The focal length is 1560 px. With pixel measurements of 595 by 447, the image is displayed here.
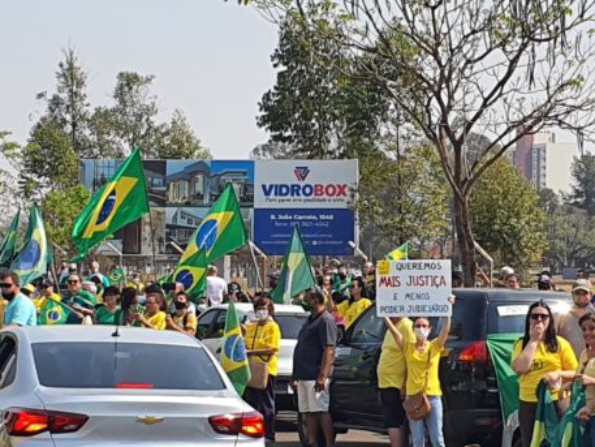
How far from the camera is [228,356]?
640 inches

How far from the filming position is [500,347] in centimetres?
1370

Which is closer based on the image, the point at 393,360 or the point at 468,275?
the point at 393,360

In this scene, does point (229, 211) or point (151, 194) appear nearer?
point (229, 211)

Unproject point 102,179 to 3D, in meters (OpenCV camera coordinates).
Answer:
(-6.73, -1.53, 55.20)

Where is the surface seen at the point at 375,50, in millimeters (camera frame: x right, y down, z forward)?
(1388, -3075, 27809)

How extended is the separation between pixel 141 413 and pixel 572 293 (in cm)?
623

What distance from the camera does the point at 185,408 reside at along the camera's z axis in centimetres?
927

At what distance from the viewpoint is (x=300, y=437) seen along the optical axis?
1720 cm

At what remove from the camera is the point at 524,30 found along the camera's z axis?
88.4 feet

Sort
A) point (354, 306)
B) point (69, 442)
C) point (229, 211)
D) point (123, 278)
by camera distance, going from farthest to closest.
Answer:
point (123, 278) > point (229, 211) > point (354, 306) > point (69, 442)

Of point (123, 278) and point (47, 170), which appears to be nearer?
point (123, 278)

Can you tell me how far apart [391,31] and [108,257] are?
2988 centimetres

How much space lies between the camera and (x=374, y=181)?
185 ft

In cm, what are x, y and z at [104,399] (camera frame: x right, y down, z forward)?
(-111, 102, 923)

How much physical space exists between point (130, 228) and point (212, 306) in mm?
36024

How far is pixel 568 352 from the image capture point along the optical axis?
13.0 m

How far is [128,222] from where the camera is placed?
22330mm

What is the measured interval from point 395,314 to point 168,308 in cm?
705

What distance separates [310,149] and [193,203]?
685 cm

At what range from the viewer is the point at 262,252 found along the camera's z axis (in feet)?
156

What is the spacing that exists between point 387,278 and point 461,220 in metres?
14.4

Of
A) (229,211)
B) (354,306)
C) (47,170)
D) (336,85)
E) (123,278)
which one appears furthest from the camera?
(47,170)
